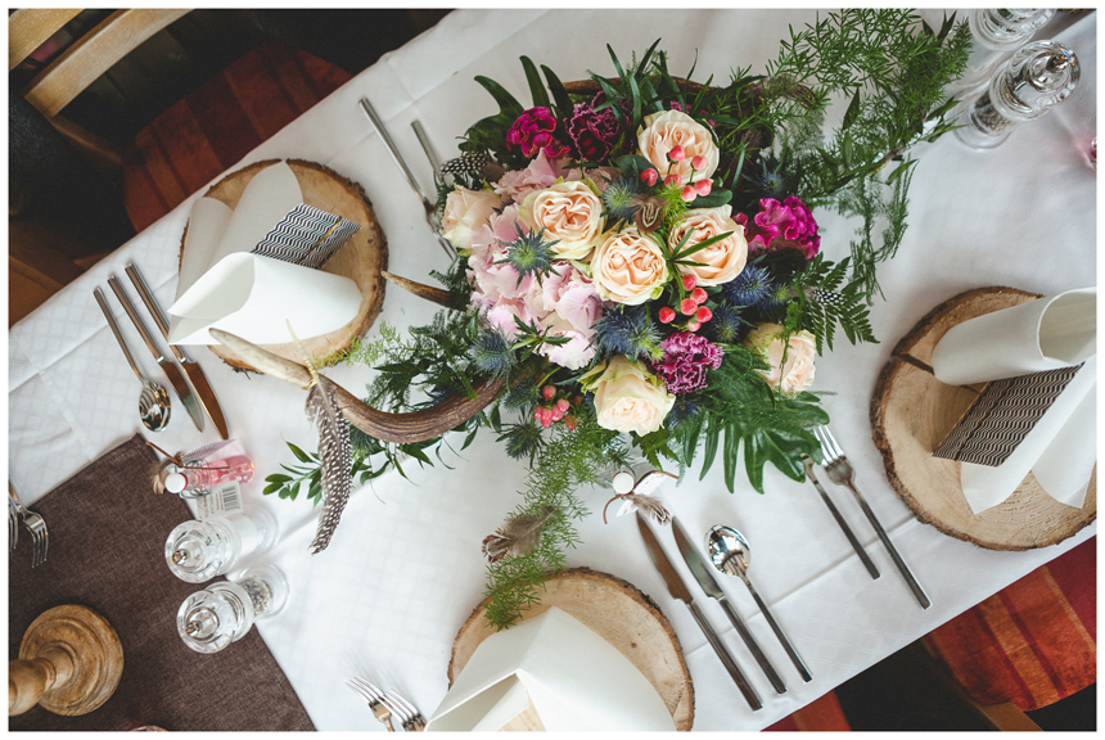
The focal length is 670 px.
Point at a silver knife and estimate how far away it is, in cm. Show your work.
Pixel: (694, 612)
Edges: (637, 511), (758, 707)
Apparent span = √((758 − 637)² + (707 − 511)²) = 230 px
Actual span ≈ 27.3 cm
Distance from the camera = focal length × actual span ÷ apparent span = 670 × 27.3 ÷ 230 = 79.5 cm
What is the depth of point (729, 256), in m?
0.52
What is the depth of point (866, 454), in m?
0.79
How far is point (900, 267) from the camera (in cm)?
80.1
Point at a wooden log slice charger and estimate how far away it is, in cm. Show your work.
Pixel: (929, 424)
Edges: (906, 334), (1011, 547)
Apparent span = √((1011 − 906)² + (547 − 334)²) = 237 px
Actual span ≈ 27.1 cm
Distance from the camera = focal length × actual span ÷ apparent span = 670 × 27.1 ÷ 237 = 76.6 cm
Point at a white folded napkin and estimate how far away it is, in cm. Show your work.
Pixel: (551, 684)
Edges: (456, 678), (654, 689)
Apparent span = √((654 − 456)² + (689 − 678)²) = 198 px
Actual span ≈ 19.1 cm
Distance from the camera = focal length × actual span ÷ apparent span = 670 × 19.1 ÷ 198 = 64.6 cm
